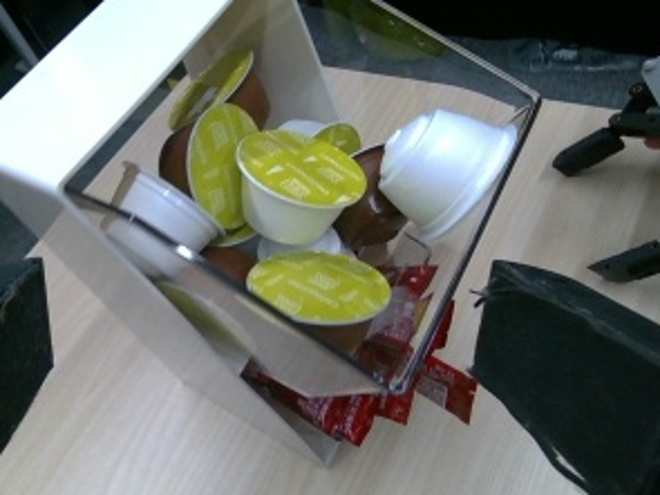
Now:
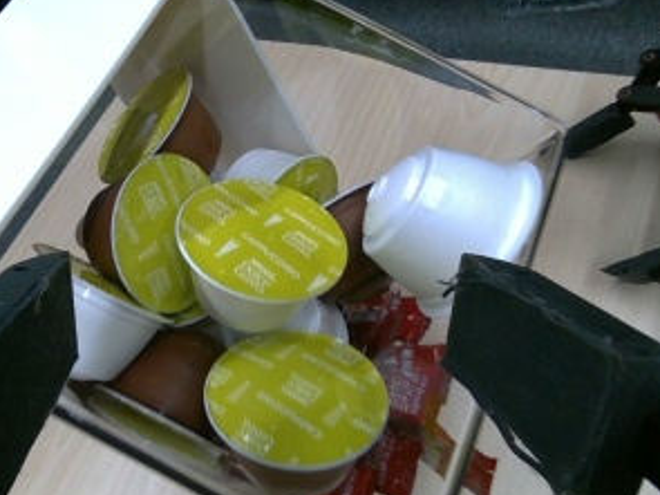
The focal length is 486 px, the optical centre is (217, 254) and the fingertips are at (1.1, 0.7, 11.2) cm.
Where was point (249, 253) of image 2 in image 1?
[291, 174]
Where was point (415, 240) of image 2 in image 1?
[416, 172]
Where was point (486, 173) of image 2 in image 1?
[477, 128]
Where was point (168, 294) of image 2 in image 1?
[222, 212]
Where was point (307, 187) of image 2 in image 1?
[337, 146]
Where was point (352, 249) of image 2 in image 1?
[370, 186]
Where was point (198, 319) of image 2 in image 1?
[240, 241]
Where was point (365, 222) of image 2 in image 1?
[381, 166]
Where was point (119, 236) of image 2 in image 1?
[193, 156]
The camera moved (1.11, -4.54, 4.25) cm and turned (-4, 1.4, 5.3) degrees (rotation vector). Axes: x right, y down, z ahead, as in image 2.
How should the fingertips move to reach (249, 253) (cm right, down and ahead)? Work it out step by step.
Same point in image 1: (291, 174)
Lens distortion: small
Corrected for the turn = (291, 174) rotated by (4, -1.4, -5.3) degrees = (271, 133)
Disparity in y = 133 - 253 = -120 px
Pixels from centre = 133 - 254 = -121 px
Depth = (focal length * move down - pixels from centre * move ahead) / disparity = (486 * (-4.54) - (-121) * 4.25) / (-120) = (-2206.44 - (-514.25)) / (-120) = -1692.19 / (-120) = 14.1 cm
Right of the camera = (x - centre x) * depth / focal length = (249 - 217) * 14.1 / 486 = 0.9 cm
Down from the camera = (y - centre y) * depth / focal length = (253 - 254) * 14.1 / 486 = 0.0 cm
From the fingertips = (right, down, depth) - fingertips = (0.9, 0.0, 14.1) - (1.1, 0.7, 11.2) = (-0.2, -0.7, 2.9) cm
Between the fingers? no
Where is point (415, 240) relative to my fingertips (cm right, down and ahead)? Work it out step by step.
Same point in image 1: (416, 172)
Lens distortion: small
Corrected for the turn = (416, 172) rotated by (4, -1.4, -5.3) degrees = (395, 120)
Disparity in y = 120 - 240 = -120 px
Pixels from centre = 120 - 254 = -134 px
Depth = (focal length * move down - pixels from centre * move ahead) / disparity = (486 * (-4.54) - (-134) * 4.25) / (-120) = (-2206.44 - (-569.5)) / (-120) = -1636.94 / (-120) = 13.6 cm
Right of the camera = (x - centre x) * depth / focal length = (415 - 217) * 13.6 / 486 = 5.5 cm
Down from the camera = (y - centre y) * depth / focal length = (240 - 254) * 13.6 / 486 = -0.4 cm
From the fingertips = (right, down, depth) - fingertips = (5.5, -0.4, 13.6) - (1.1, 0.7, 11.2) = (4.4, -1.1, 2.4) cm
Between the fingers? no
